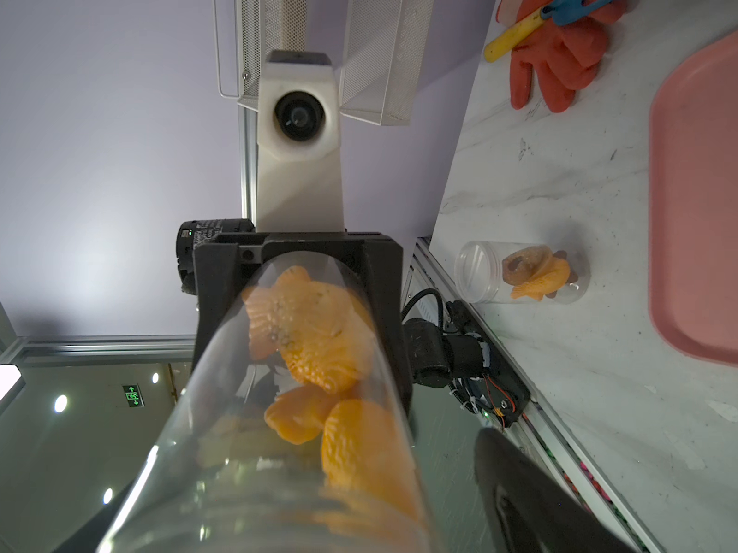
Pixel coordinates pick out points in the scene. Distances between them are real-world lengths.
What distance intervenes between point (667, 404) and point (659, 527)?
0.331 ft

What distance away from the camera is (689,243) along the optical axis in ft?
0.918

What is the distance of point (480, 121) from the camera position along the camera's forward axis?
54.2 cm

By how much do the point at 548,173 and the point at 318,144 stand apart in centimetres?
37.7

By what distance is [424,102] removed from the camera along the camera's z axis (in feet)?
1.995

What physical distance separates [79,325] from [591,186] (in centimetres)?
99.4

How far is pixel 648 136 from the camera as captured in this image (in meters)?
0.295

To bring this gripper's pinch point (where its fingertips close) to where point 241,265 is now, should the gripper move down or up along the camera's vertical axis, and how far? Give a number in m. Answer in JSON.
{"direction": "up", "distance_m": 0.054}

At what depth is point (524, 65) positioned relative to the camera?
1.414ft

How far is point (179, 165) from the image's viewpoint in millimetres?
546

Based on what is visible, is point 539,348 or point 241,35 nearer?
point 539,348

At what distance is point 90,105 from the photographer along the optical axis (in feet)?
1.533

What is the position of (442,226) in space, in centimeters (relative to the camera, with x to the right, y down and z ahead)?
(14.6, -9.8, 66.1)

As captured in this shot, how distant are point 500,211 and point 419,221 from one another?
0.872 ft

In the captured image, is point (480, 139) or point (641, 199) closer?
point (641, 199)

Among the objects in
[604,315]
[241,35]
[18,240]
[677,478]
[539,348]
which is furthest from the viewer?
[18,240]

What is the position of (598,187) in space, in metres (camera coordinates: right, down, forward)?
(0.237, -0.088, 0.352)

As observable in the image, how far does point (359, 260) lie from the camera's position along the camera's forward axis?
157mm

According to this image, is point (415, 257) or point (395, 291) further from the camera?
point (415, 257)

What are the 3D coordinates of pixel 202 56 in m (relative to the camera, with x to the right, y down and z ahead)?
(-0.274, -0.336, 0.472)

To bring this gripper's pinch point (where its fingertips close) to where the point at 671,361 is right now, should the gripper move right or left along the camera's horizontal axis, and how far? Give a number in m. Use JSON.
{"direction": "right", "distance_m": 0.263}

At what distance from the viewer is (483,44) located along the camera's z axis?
57.4cm

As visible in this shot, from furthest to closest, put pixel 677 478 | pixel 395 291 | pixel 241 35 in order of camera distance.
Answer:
pixel 241 35 > pixel 677 478 > pixel 395 291

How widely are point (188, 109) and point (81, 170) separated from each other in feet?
0.763

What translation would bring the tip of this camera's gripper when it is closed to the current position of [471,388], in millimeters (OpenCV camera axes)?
(182, 130, 464)

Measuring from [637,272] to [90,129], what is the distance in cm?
78.9

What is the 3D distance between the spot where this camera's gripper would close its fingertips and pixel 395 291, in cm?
7.2
